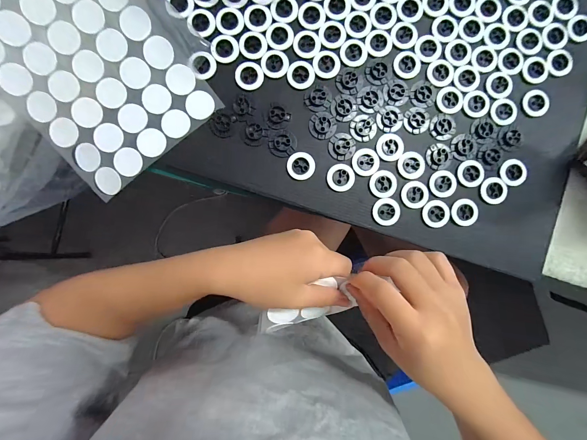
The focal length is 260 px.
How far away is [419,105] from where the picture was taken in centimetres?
27.7

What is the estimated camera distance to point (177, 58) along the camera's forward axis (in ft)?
0.84

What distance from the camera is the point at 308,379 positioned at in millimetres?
257

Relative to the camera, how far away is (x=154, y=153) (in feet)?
0.86

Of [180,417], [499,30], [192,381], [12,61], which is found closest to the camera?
[180,417]

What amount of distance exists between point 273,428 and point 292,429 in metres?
0.02

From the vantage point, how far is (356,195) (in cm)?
27.3

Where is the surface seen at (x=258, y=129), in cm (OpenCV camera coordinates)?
(-3.6, -9.2, 26.6)

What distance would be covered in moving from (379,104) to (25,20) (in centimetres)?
33.7

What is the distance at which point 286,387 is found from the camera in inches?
9.26

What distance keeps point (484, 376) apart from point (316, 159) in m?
0.24

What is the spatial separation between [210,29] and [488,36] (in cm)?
28.9

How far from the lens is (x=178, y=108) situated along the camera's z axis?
0.858ft

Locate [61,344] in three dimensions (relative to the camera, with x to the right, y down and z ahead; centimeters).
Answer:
(-18.6, 9.9, 21.1)

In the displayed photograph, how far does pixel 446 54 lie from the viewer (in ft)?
0.91

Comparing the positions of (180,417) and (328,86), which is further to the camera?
(328,86)

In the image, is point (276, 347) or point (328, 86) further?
point (276, 347)

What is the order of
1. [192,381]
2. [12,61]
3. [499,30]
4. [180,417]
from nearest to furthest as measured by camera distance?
1. [180,417]
2. [192,381]
3. [12,61]
4. [499,30]

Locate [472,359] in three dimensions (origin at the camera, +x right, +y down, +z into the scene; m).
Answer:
(0.137, 0.106, 0.201)

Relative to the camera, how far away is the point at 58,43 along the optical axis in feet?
0.80

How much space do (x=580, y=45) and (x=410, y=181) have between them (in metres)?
0.24

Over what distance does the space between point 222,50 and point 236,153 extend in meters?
0.10

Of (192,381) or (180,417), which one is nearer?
(180,417)
